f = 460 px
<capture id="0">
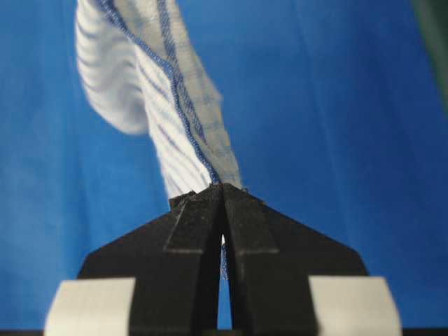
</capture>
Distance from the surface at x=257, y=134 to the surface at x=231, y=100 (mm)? 49
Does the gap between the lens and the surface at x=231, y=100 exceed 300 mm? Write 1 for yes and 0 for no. 1
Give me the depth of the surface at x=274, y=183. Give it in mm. 478
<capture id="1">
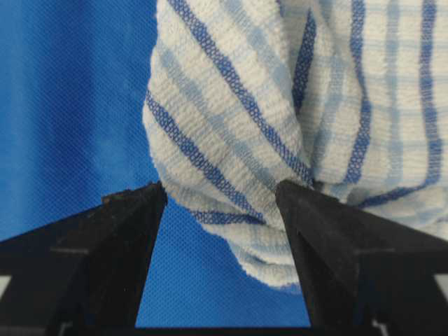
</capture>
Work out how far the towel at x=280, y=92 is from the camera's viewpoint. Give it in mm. 140
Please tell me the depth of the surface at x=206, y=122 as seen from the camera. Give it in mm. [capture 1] 145
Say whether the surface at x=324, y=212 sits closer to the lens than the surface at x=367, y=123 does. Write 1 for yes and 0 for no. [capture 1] 1
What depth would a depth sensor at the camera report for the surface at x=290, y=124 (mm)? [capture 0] 505
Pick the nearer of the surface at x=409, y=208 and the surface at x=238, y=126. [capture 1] surface at x=238, y=126
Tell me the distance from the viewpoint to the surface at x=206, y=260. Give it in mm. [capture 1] 195
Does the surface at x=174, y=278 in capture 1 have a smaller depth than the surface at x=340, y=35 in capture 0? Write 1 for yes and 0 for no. 1
